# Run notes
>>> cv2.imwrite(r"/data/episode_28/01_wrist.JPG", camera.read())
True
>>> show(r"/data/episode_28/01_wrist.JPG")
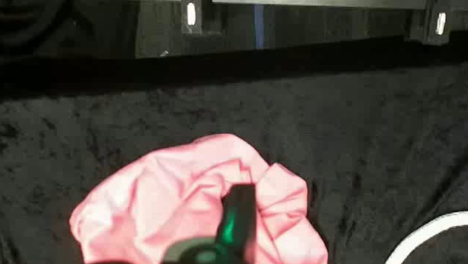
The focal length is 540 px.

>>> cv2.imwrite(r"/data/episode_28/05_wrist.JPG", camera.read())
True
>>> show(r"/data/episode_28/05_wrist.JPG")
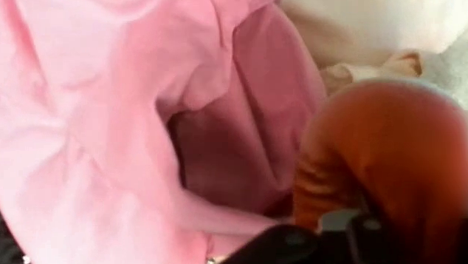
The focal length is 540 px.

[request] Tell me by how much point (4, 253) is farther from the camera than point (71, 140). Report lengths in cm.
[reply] 5.6
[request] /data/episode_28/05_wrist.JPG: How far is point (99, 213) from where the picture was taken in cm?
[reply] 31.0
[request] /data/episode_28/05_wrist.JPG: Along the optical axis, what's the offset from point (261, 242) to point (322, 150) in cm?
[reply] 2.5
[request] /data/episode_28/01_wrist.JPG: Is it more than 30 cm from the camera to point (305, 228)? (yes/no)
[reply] Yes.
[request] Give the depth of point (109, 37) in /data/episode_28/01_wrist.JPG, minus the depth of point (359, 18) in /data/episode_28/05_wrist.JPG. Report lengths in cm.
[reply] 122.5
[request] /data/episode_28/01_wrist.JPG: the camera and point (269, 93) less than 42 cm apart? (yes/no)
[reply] No.
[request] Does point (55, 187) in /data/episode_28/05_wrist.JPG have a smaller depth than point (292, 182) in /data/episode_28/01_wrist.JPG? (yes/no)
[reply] Yes.
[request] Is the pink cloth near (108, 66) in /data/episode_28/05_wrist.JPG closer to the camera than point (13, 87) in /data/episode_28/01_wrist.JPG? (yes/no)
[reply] Yes.
